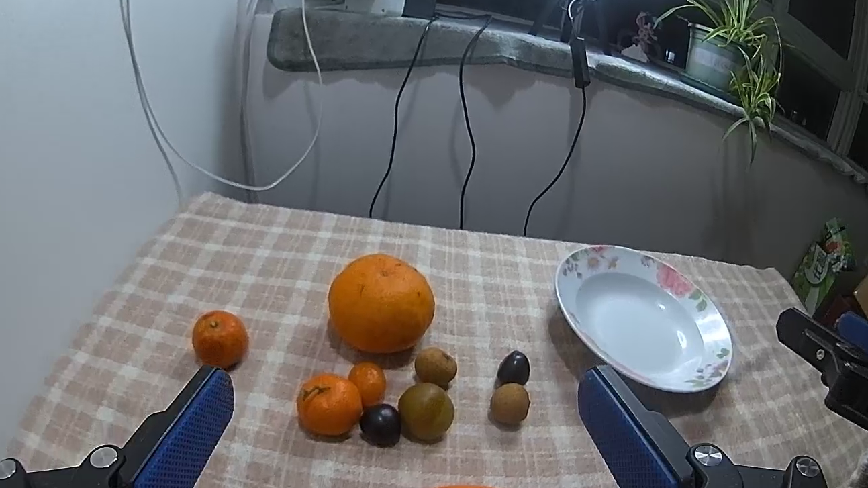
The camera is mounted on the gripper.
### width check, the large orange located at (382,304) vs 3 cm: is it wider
Yes

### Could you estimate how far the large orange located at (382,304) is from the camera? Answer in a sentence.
In camera coordinates, the large orange located at (382,304) has a depth of 25.8 cm.

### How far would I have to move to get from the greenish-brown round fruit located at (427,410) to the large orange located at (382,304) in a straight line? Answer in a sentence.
A straight line from the greenish-brown round fruit located at (427,410) to the large orange located at (382,304) would be 7.2 cm long.

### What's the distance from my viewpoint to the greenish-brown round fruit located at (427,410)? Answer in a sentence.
In camera coordinates, the greenish-brown round fruit located at (427,410) has a depth of 22.3 cm.

